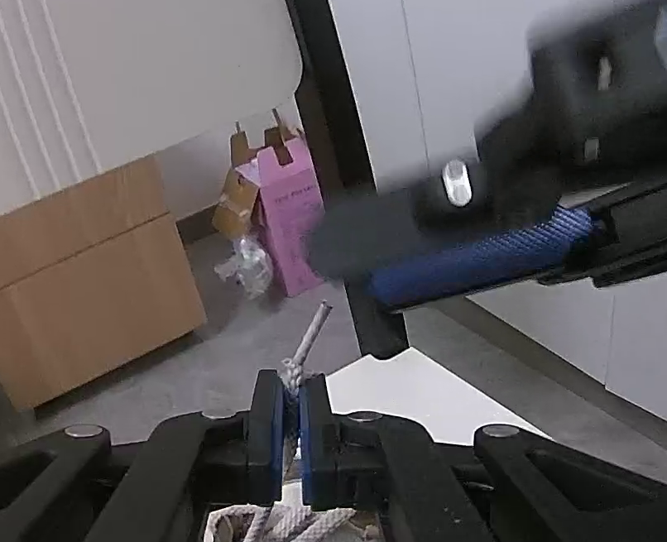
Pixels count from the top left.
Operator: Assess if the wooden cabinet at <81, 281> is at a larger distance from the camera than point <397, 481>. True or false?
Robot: true
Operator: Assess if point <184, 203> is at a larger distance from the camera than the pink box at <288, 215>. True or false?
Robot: true
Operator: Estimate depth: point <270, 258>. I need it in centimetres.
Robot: 128.3 centimetres
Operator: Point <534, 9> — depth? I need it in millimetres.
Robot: 665 millimetres
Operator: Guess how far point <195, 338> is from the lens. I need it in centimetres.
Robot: 122.7 centimetres
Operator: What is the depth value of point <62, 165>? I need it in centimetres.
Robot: 35.3 centimetres
